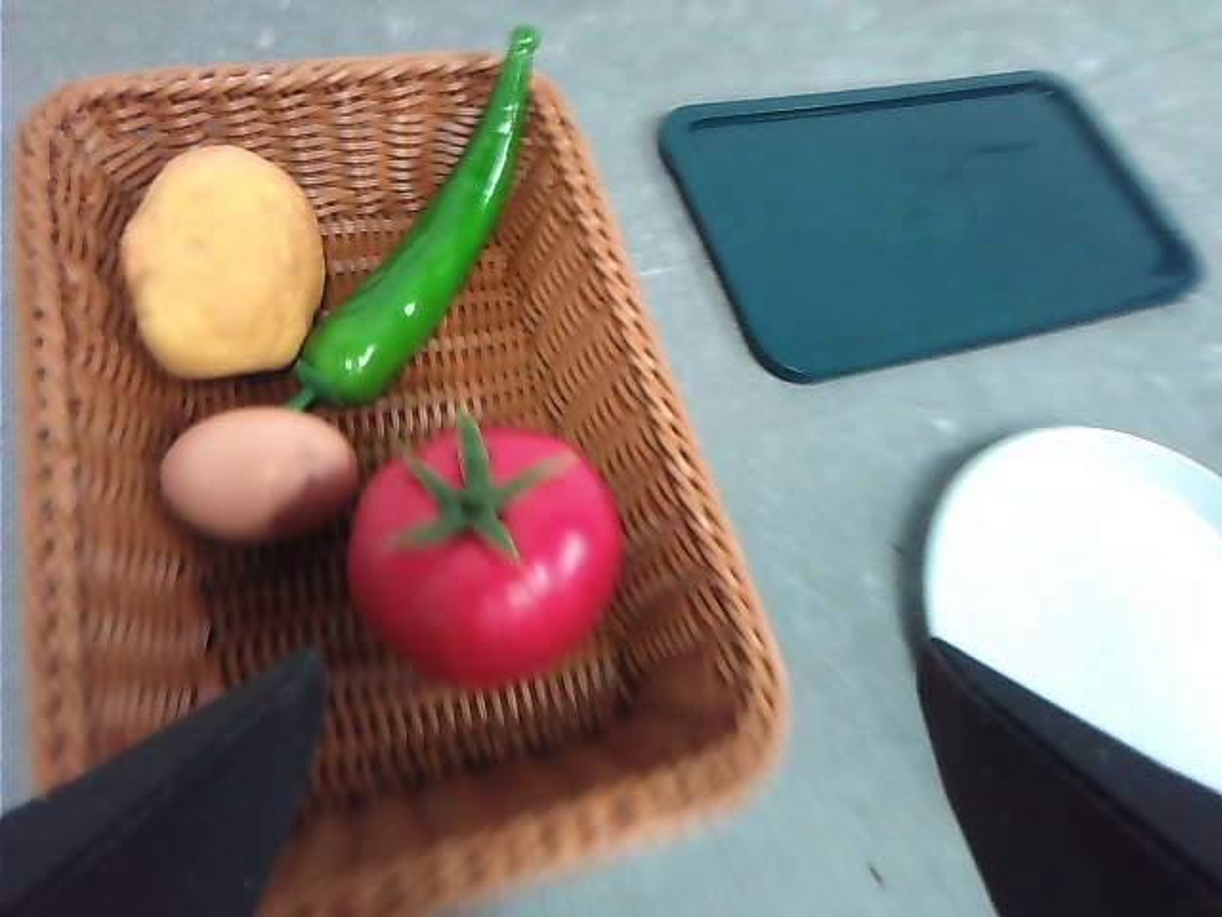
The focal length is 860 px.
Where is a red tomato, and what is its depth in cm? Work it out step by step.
Position in the image: (478, 616)
Edge pixels: (356, 601), (615, 516)
Apparent span = √((615 − 356)² + (601 − 516)²) = 273 px
True span ≈ 7.9 cm
Depth = focal length × true span / apparent span = 860 × 7.9 / 273 = 24.9 cm
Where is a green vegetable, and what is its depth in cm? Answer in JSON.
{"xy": [358, 348], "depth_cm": 30.7}
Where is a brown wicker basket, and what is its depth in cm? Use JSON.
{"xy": [451, 793], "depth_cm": 26.6}
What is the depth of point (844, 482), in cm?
36.9
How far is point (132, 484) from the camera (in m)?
0.273
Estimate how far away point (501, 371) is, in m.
0.350
